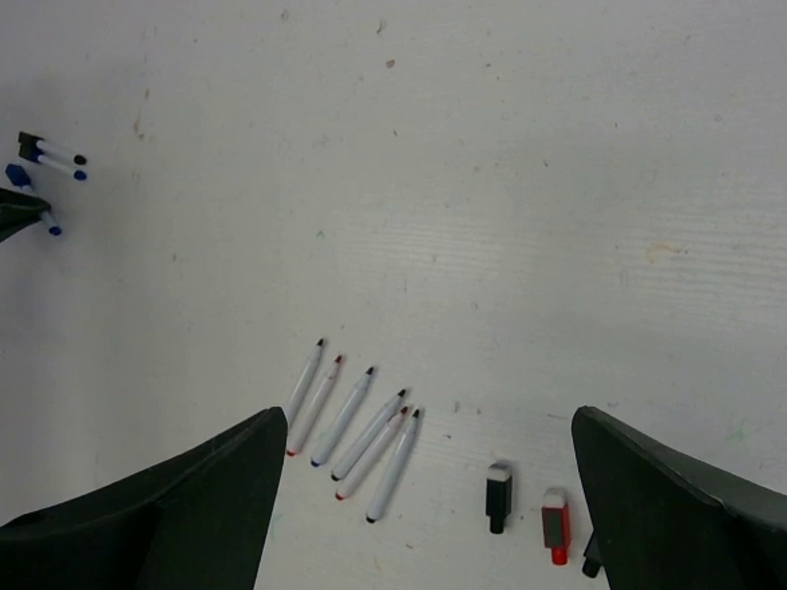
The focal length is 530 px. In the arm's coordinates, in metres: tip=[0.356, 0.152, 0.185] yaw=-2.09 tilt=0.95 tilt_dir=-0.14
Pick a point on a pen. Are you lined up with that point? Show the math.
Pen: pixel (352, 402)
Where the gripper would land if lowered straight down: (569, 356)
Offset right in the image ≈ -0.148 m
Offset up in the image ≈ -0.035 m
Image right, in the arm's axes = (cos(yaw), sin(yaw)) = (cos(-2.09), sin(-2.09)) = (-0.496, -0.868)
Image up, in the arm's axes = (-sin(yaw), cos(yaw)) = (0.868, -0.496)
Move = offset right · image right + offset up · image up = -0.148 · (-0.496, -0.868) + (-0.035) · (0.868, -0.496) = (0.043, 0.146) m
Target = tip + move = (0.356, 0.152) + (0.043, 0.146) = (0.399, 0.298) m
Length of the move = √(0.043² + 0.146²) = 0.152 m
Lined up (within 0.02 m)? 0.152 ≥ 0.02, so no
